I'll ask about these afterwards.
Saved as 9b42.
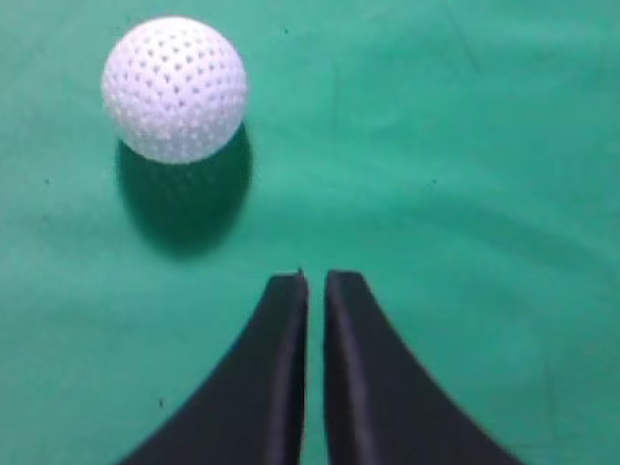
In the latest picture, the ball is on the left.
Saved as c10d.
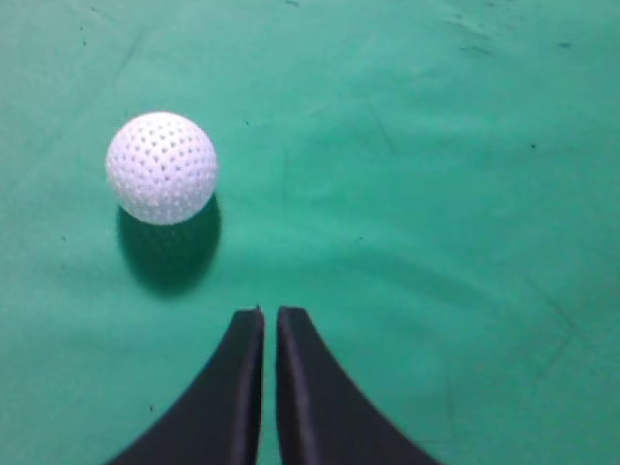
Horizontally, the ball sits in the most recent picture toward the left.
